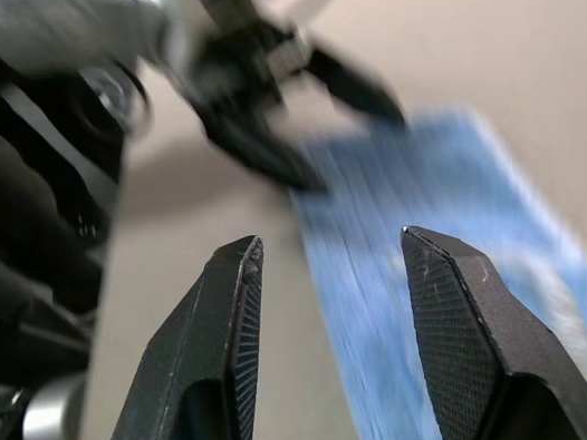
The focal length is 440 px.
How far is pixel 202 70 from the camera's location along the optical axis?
223mm

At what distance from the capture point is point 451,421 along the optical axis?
0.07m

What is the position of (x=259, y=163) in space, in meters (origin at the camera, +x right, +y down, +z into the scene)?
(-0.016, -0.027, 0.212)

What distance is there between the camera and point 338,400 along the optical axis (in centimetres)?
17.9

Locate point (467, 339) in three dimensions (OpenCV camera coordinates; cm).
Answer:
(2.6, 1.8, 6.7)

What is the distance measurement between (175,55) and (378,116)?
0.364 feet

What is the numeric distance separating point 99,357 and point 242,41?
0.18m

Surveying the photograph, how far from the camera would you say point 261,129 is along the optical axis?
8.63 inches

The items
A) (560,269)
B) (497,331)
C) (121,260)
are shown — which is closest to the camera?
(497,331)

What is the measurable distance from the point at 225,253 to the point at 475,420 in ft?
0.17

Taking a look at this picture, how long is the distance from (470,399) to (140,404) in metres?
0.05

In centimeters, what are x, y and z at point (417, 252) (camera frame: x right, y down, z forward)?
(2.6, 0.7, 9.3)

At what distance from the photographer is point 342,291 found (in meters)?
0.21

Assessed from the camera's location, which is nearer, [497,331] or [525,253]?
[497,331]

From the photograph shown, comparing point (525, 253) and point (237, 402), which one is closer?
point (237, 402)

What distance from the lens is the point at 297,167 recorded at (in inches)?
8.20

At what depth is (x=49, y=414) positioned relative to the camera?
0.31 metres

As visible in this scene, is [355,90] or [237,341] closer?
[237,341]

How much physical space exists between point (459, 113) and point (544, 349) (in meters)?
0.25

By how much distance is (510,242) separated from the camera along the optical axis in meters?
0.20

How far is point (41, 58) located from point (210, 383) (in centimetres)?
27.1

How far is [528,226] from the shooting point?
0.21 m

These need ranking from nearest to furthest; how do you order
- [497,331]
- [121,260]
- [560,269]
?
[497,331] → [560,269] → [121,260]
